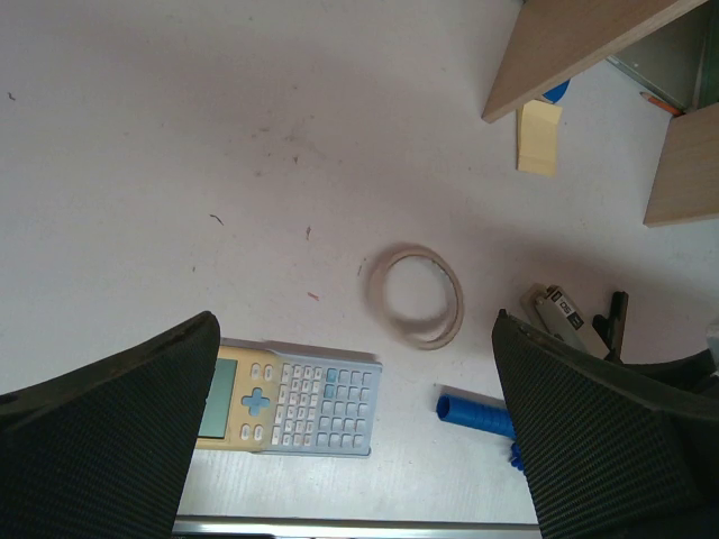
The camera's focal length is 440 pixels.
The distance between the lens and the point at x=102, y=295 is 321 millimetres.
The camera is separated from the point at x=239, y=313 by 355 millimetres.
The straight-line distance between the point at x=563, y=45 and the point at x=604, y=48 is 55 millimetres.
